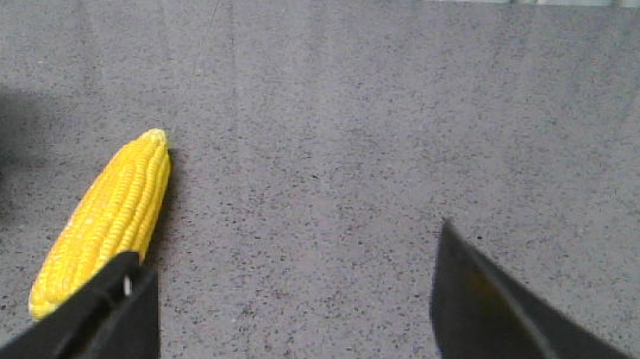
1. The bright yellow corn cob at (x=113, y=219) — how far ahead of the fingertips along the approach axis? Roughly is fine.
Roughly 0.21 metres.
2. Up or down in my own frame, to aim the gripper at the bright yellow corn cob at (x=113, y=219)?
It's down in the gripper's frame.
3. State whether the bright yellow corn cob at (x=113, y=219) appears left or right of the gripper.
Going by the photo, left.
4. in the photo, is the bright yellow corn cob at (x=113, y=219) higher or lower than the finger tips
The bright yellow corn cob at (x=113, y=219) is higher in the photo.
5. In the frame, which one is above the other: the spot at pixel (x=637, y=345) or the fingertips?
In the frame, the fingertips are above the spot at pixel (x=637, y=345).
